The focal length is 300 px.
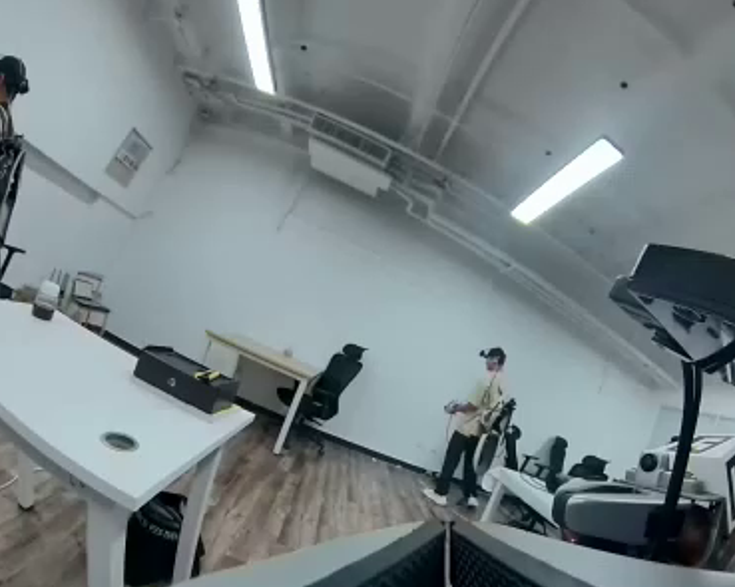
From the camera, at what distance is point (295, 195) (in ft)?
12.677

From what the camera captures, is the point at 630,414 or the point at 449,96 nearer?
the point at 449,96

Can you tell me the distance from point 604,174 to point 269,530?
4.099m

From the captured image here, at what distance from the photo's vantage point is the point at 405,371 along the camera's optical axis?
11.497ft

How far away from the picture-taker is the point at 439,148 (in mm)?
3377

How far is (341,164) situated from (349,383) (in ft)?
7.775

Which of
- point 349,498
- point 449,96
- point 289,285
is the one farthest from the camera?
point 289,285

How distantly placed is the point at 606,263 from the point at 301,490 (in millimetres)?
4783

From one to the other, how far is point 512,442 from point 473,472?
2.234 feet

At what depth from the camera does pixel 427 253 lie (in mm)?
3814

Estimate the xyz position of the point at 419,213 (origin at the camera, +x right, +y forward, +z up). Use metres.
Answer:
(0.591, 3.656, 0.969)

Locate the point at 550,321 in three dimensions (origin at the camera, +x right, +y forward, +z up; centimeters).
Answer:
(255.5, 373.7, -29.5)

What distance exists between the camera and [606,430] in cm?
345.7

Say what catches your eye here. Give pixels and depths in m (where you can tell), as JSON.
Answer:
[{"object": "black box", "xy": [178, 377], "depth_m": 0.695}, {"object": "white table", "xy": [26, 396]}]

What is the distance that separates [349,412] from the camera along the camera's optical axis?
3.378m

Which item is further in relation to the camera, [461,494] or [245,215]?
[245,215]

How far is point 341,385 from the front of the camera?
3.073m

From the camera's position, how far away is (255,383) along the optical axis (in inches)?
132.47
